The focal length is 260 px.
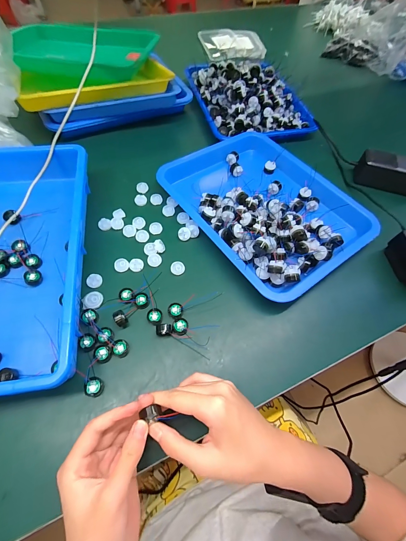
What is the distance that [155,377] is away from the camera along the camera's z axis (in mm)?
314

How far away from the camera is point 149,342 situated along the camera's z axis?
13.19 inches

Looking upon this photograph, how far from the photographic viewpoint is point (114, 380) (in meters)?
0.312

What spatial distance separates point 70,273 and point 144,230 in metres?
0.149

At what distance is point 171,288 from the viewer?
0.377m

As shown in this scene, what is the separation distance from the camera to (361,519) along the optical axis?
0.276m

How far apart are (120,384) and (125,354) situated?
0.036 m

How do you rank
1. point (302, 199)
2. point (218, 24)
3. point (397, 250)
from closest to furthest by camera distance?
point (397, 250)
point (302, 199)
point (218, 24)

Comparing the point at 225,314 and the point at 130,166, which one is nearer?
the point at 225,314

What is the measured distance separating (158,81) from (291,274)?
0.511m

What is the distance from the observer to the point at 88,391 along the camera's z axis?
295 millimetres

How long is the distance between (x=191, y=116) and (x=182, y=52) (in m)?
0.956

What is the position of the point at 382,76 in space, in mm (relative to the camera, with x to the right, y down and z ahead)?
(538, -581, 766)

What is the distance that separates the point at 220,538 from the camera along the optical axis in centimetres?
32.2

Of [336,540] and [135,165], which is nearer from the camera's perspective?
[336,540]

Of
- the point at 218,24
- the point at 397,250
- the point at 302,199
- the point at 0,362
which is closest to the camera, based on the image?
the point at 0,362

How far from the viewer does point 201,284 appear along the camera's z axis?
38.1 cm

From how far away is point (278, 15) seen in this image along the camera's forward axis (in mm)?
1233

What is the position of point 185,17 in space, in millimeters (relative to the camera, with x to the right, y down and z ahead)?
(-79, -1182, 1203)

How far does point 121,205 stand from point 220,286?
0.770 ft

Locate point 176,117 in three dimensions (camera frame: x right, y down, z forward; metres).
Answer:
(-0.065, -0.377, 0.632)

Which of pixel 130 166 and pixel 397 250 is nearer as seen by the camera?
pixel 397 250

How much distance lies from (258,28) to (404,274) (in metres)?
1.441
